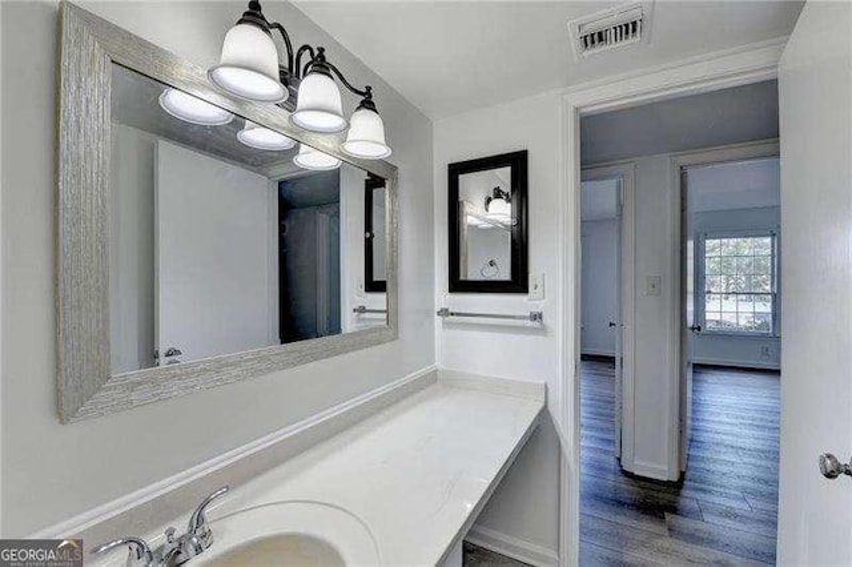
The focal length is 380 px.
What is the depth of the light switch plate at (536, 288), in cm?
170.7
